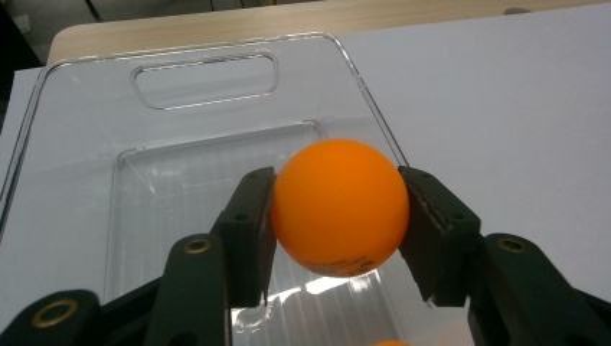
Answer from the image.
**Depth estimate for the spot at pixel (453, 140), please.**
24.9 cm

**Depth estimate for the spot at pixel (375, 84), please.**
27.9 cm

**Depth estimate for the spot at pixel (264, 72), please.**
27.8 cm

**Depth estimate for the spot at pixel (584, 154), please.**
24.8 cm

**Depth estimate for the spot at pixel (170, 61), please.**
17.2 cm

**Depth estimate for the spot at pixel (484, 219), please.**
21.2 cm

